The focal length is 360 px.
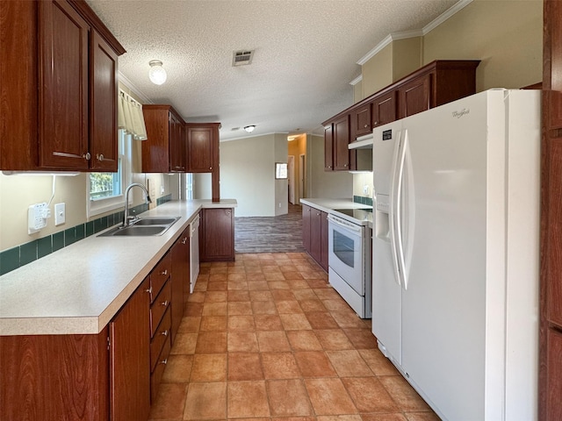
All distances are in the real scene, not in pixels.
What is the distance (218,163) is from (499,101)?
15.8 feet

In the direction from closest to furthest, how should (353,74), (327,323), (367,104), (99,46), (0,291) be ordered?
1. (0,291)
2. (99,46)
3. (327,323)
4. (367,104)
5. (353,74)

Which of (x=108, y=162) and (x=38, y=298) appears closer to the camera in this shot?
(x=38, y=298)

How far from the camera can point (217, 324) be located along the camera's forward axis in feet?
10.5

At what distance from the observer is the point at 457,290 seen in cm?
163

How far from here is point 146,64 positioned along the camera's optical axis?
3.19 metres

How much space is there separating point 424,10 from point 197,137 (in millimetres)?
3829

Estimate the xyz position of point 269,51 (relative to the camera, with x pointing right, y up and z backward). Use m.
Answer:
(-0.11, 1.47, -3.35)

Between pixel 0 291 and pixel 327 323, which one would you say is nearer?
pixel 0 291

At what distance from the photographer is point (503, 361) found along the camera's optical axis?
148 centimetres

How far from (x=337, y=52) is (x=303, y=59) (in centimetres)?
35

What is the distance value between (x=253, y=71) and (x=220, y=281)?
2.49m

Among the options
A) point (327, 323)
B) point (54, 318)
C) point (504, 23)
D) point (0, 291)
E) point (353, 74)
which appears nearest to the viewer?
point (54, 318)

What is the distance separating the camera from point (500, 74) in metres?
2.42

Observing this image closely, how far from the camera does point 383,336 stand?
2490 mm

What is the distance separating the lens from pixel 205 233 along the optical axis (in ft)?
17.4

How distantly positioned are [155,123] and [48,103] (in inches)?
118

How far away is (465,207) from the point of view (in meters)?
1.56

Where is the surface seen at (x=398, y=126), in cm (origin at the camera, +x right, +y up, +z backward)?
(70, 50, -217)

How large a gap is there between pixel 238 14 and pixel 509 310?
2.40 meters

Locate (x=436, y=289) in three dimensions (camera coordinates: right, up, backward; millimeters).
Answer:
(768, -391, -1787)

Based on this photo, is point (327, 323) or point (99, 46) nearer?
point (99, 46)

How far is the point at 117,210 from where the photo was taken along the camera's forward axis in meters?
3.21
